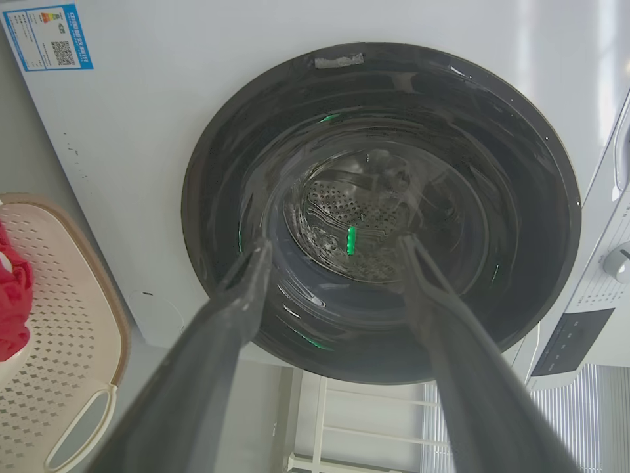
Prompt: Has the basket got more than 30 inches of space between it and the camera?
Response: Nope

